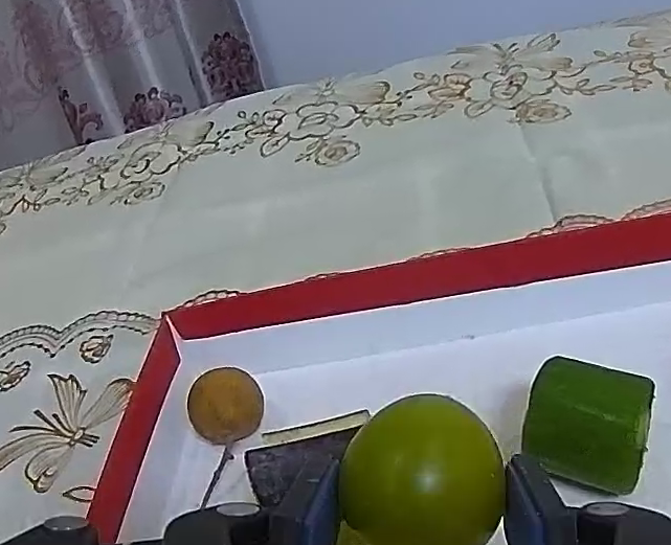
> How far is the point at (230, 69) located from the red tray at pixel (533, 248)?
111.1 cm
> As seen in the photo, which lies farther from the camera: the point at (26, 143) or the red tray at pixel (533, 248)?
The point at (26, 143)
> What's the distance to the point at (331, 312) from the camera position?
28.3 cm
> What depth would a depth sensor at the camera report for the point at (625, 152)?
36.1 cm
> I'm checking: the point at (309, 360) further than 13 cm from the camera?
Yes
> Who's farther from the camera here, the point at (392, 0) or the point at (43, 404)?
The point at (392, 0)
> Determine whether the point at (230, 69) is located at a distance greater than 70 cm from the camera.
Yes
